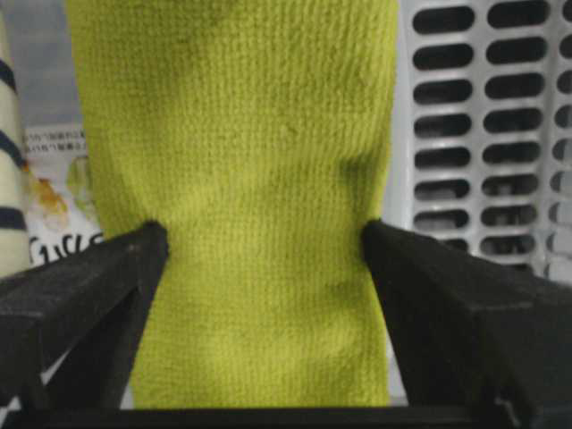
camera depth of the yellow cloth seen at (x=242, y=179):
0.159 m.
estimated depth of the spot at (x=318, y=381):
0.169 m.
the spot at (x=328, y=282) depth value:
0.165 m.
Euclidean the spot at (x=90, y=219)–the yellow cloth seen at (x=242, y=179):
0.053 m.
